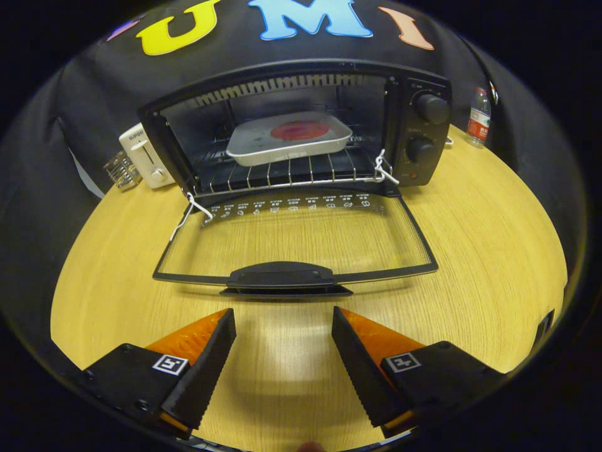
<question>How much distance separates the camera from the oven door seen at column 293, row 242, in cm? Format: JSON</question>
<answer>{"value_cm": 22}</answer>
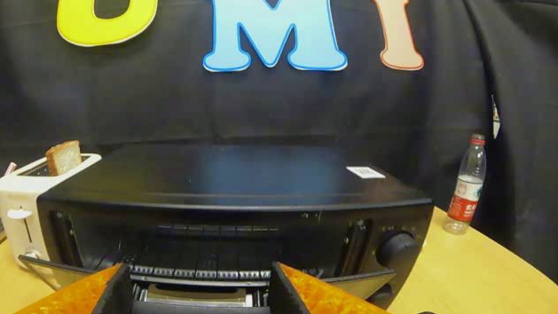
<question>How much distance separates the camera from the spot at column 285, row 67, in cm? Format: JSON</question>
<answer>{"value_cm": 65}</answer>
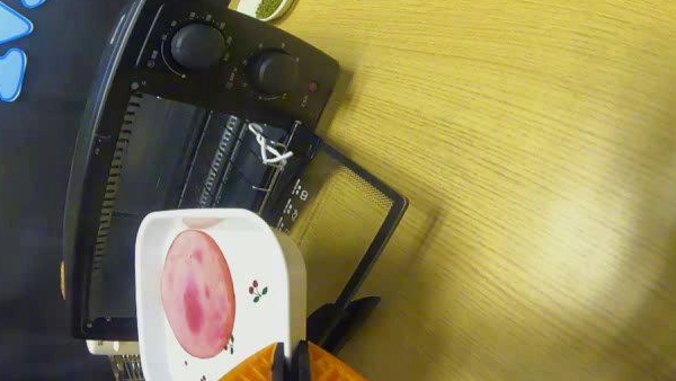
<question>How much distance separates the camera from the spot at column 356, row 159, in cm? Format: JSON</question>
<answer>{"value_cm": 30}</answer>
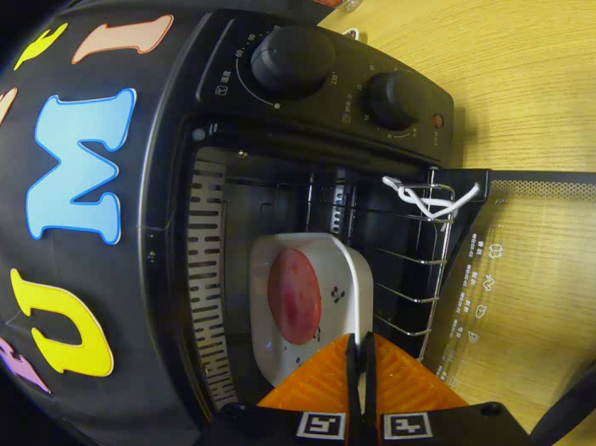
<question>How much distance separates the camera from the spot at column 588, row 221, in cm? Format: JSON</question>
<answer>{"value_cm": 9}</answer>
